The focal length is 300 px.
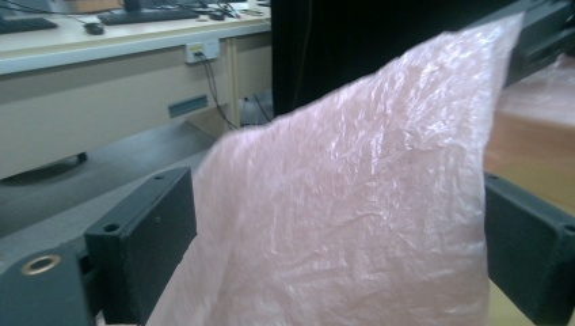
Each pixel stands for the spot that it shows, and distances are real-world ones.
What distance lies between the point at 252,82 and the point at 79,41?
0.848 meters

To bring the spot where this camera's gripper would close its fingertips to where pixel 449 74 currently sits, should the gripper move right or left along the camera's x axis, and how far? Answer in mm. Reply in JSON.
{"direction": "right", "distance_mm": 47}

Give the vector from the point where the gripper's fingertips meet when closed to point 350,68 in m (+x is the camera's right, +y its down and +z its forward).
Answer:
(0.298, -0.473, 1.339)

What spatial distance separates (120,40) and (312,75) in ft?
2.789

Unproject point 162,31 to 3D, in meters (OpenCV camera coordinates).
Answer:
(-0.527, -0.545, 1.218)

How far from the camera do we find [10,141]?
101.3cm

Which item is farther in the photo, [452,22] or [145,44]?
[145,44]

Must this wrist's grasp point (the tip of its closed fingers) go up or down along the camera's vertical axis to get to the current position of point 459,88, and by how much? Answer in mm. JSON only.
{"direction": "up", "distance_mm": 31}

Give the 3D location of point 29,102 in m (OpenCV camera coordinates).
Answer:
(-0.888, -0.206, 0.998)

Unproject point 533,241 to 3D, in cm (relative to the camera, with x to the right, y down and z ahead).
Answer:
(5.2, 1.6, 6.1)

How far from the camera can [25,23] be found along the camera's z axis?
1.107m

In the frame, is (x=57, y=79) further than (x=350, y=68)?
No

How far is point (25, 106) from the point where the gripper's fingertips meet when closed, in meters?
1.282

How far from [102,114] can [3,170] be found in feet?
1.218

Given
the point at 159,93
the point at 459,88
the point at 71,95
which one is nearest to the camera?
the point at 459,88

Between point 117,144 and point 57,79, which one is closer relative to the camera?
point 57,79

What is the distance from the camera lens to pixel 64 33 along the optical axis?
1.089 metres

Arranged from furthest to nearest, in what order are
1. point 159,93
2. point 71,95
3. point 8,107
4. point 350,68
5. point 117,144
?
point 117,144 → point 350,68 → point 159,93 → point 71,95 → point 8,107

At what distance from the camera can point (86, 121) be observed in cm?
115.7

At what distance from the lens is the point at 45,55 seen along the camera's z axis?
95.0 centimetres

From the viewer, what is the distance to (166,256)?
0.247 ft

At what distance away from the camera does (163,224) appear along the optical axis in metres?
0.074

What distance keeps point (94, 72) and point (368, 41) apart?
1.130 m

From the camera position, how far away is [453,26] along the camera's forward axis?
41.43 inches

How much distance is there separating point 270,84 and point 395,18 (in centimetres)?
82.6

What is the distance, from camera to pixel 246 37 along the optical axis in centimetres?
150.5

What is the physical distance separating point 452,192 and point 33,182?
77.34 inches
